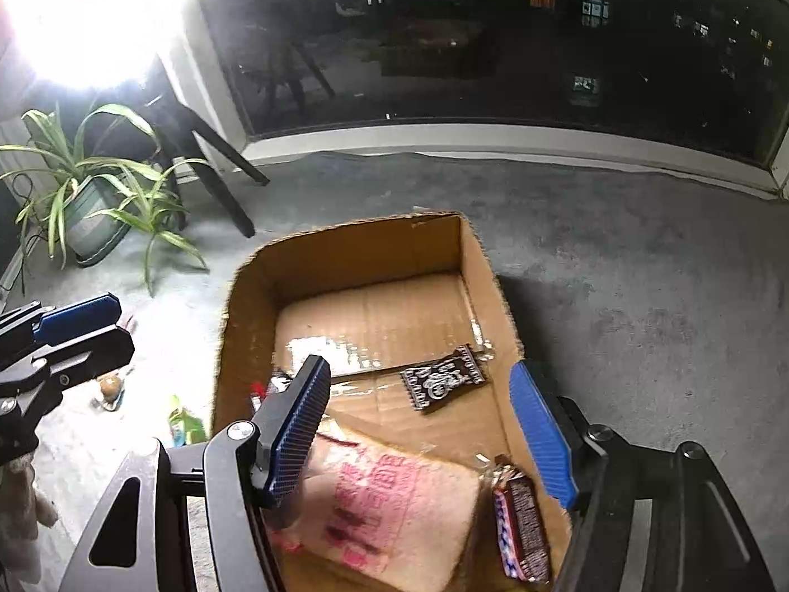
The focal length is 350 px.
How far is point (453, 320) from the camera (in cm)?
25.0
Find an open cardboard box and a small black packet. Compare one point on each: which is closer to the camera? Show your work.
Open cardboard box: pixel (360, 251), depth ≈ 25.5 cm
Small black packet: pixel (444, 377), depth ≈ 21.7 cm
Compare the depths: 21.7 < 25.5
Closer: small black packet
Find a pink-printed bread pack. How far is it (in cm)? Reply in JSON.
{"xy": [399, 509], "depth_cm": 14.2}
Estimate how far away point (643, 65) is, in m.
0.287
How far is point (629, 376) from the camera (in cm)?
21.0
